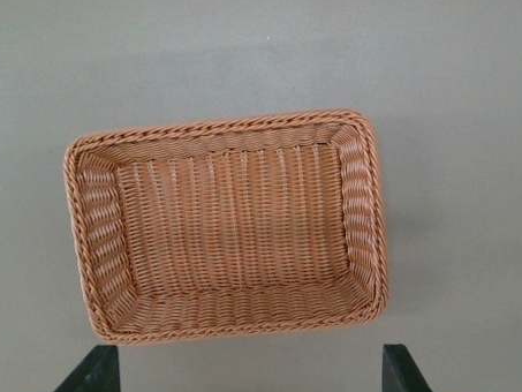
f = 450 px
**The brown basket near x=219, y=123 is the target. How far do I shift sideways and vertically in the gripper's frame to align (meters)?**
left 0.056, then up 0.101

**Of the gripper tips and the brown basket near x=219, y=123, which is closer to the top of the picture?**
the brown basket near x=219, y=123

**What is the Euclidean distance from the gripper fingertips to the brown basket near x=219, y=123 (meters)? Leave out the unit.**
0.347

